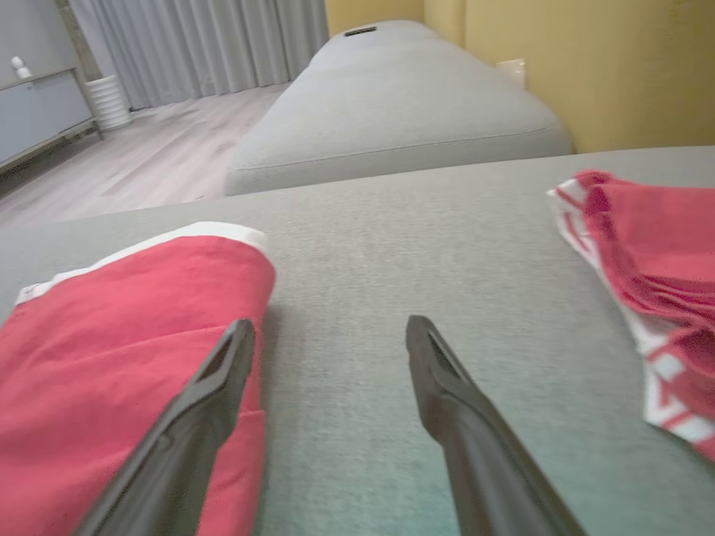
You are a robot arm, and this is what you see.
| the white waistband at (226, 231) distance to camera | 19.0 centimeters. |
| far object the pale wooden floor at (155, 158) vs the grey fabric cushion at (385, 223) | The pale wooden floor. |
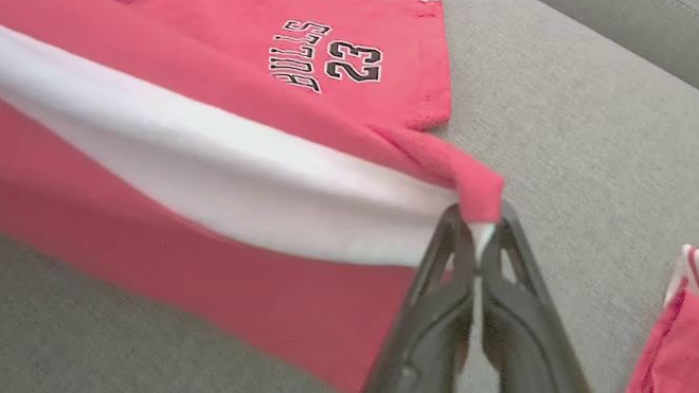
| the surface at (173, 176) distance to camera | 12.4 centimeters. |
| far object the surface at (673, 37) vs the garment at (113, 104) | The surface at (673, 37). |
